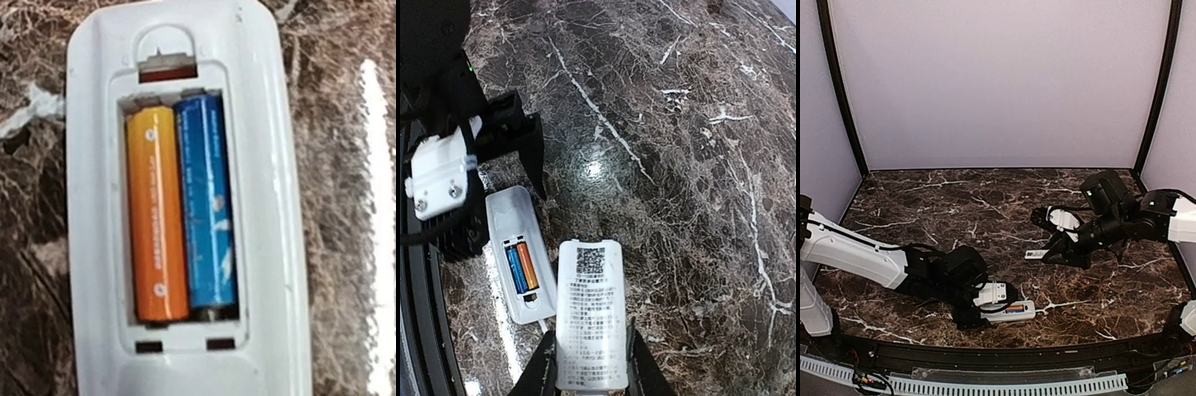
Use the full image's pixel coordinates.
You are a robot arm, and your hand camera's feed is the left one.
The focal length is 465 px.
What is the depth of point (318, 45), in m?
0.11
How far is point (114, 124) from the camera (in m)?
0.09
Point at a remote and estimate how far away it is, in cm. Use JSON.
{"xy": [268, 247], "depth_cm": 8.2}
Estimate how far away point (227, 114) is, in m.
0.09
